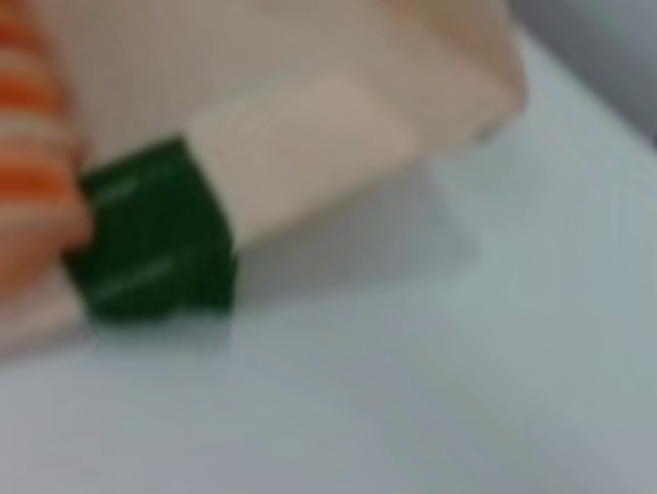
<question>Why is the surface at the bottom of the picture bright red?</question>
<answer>It isn't red; the surface there is a pale grayish white.</answer>
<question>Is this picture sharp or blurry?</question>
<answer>Quite blurry</answer>
<question>Of the point at (155,232) and the point at (461,45), which one is farther from the camera?</question>
<answer>the point at (461,45)</answer>
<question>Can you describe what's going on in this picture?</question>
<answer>This is a blurry close-up of a pale surface with a beige object across the upper part. A dark green, block-like piece sits against its lower edge, and something with orange and pale stripes shows at the left edge.</answer>
<question>How far apart are the point at (461,45) and the point at (155,232) in real space, point to point (centimeters)? Round it. Spell it out.</question>
<answer>twelve centimetres</answer>
